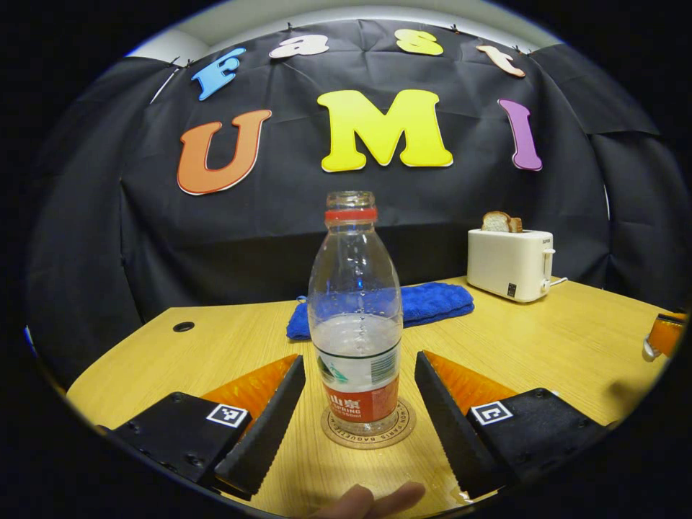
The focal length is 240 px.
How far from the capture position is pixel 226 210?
19.37 inches

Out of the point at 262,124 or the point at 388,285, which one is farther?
the point at 262,124

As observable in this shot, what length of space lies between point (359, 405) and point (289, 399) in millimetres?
49

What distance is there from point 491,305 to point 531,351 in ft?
0.55

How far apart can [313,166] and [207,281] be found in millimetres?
417

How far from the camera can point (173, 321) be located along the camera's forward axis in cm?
40.6

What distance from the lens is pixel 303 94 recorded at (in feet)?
1.56

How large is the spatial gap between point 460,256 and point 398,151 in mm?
340

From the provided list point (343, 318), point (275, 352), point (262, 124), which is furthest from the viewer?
point (262, 124)

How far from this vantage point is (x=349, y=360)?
0.12 meters

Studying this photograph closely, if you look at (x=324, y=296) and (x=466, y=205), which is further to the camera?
(x=466, y=205)

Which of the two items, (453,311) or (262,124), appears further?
(262,124)

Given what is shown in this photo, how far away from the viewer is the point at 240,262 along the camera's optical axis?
51.2 centimetres

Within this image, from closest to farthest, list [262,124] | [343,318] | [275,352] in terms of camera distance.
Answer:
[343,318], [275,352], [262,124]

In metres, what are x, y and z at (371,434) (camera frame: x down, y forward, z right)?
(0.154, 0.129, 0.016)

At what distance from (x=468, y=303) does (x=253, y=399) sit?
0.36 metres

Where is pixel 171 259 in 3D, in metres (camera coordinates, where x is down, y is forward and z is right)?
(-0.005, 0.502, -0.480)

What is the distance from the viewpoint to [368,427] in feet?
0.42

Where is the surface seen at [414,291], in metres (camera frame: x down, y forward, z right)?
(0.065, 0.396, 0.122)

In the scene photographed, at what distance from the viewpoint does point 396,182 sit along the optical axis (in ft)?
1.65

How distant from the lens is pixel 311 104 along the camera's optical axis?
479 millimetres

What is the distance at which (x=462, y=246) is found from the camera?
0.53 meters

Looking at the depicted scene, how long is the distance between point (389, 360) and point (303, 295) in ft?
1.44
